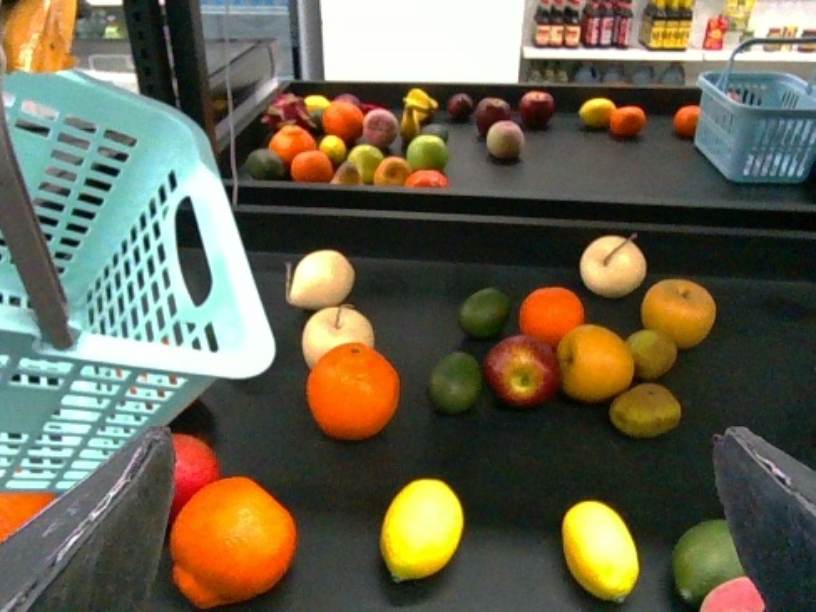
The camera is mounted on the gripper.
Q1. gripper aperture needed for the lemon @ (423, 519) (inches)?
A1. The lemon @ (423, 519): about 2.7in.

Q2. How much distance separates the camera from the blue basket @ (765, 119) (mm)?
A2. Depth: 1462mm.

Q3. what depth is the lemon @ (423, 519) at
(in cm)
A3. About 54.4cm.

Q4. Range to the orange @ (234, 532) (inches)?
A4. I'd say 20.2in.

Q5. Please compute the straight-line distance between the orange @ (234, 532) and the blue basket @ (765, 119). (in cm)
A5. About 146.8cm apart.

